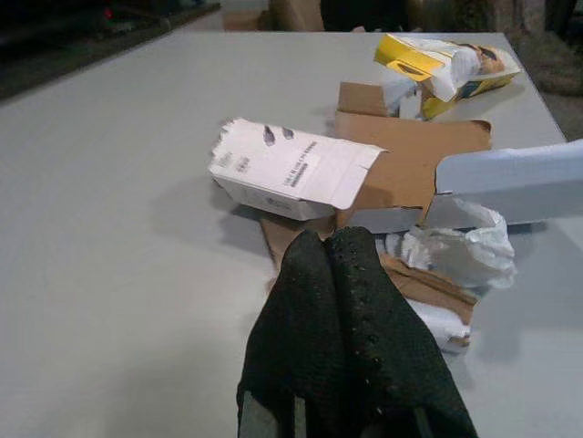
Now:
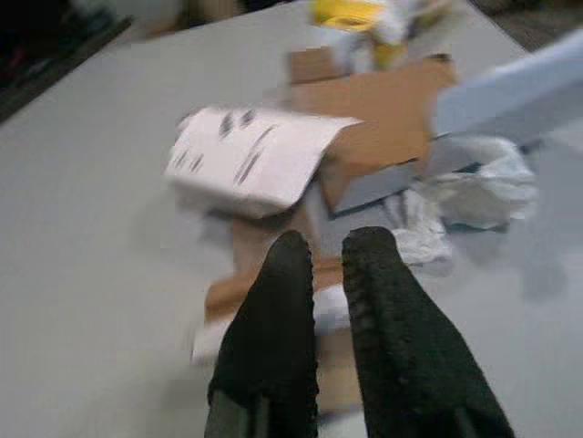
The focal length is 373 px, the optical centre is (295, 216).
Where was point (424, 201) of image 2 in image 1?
[418, 246]
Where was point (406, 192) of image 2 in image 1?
[406, 235]
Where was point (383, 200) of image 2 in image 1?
[384, 235]
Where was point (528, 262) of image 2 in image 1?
[493, 327]
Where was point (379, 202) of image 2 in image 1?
[380, 236]
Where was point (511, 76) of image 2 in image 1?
[519, 160]
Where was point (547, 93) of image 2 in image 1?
[547, 183]
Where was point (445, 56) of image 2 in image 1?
[487, 123]
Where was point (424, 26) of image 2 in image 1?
[479, 91]
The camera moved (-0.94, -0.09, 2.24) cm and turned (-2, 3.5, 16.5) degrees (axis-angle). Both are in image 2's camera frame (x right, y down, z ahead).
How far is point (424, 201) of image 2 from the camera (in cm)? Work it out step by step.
In image 1: (418, 246)
Lens distortion: small
Corrected for the turn = (418, 246) rotated by (2, -3.5, -16.5) degrees = (395, 200)
Shift in x = 395 - 424 = -29 px
Pixels from centre = 395 - 295 = 100 px
Depth = (focal length × move right - pixels from centre × move ahead) / shift = (373 × (-0.94) - 100 × 2.24) / (-29) = (-350.62 - 224) / (-29) = -574.62 / (-29) = 19.8 cm
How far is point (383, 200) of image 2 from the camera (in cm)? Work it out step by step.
In image 1: (384, 235)
Lens distortion: small
Corrected for the turn = (384, 235) rotated by (2, -3.5, -16.5) degrees = (360, 199)
Shift in x = 360 - 383 = -23 px
Pixels from centre = 360 - 295 = 65 px
Depth = (focal length × move right - pixels from centre × move ahead) / shift = (373 × (-0.94) - 65 × 2.24) / (-23) = (-350.62 - 145.6) / (-23) = -496.22 / (-23) = 21.6 cm
